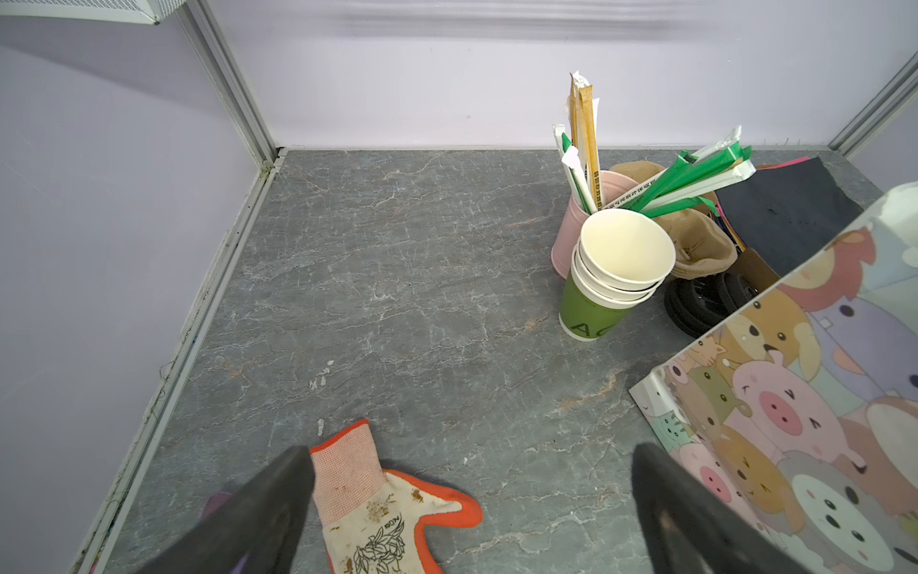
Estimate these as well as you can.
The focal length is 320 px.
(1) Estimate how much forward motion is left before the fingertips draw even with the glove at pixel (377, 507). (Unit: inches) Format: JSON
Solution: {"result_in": 4.5}
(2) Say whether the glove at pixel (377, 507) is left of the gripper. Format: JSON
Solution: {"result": true}
